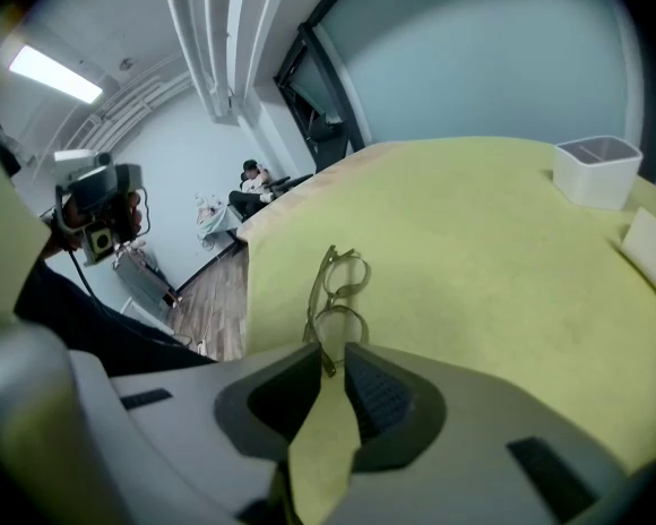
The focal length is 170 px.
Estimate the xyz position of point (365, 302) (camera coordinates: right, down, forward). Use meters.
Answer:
(0.037, 0.039, 0.162)

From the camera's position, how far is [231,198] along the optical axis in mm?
1827

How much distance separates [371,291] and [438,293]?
0.063 metres

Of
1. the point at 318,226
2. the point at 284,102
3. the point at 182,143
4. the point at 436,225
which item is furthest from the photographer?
the point at 182,143

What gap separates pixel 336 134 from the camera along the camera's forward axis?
1013 millimetres

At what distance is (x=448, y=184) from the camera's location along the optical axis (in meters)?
0.240

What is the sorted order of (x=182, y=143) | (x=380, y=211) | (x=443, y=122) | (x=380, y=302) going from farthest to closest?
(x=182, y=143) → (x=443, y=122) → (x=380, y=211) → (x=380, y=302)

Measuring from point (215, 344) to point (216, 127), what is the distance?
2.992 meters

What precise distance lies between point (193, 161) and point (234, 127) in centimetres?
83.4

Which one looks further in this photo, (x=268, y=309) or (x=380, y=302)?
(x=268, y=309)

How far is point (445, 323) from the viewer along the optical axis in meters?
0.115

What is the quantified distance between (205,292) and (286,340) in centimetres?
264.6

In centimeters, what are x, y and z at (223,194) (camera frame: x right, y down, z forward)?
(-170.6, -110.9, 238.7)

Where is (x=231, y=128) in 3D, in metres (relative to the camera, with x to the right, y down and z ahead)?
(-1.512, -2.092, 2.007)

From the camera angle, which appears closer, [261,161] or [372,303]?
[372,303]

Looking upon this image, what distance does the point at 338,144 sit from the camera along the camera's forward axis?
1026 millimetres

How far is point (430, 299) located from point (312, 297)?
12.4cm

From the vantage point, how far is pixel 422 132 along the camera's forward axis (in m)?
0.802

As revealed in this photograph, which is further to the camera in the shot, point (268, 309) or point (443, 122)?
point (443, 122)

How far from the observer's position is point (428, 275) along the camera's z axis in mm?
151

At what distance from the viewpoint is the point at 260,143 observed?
2.078m

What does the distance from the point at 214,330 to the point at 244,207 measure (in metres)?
1.437

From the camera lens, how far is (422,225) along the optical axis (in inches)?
7.94
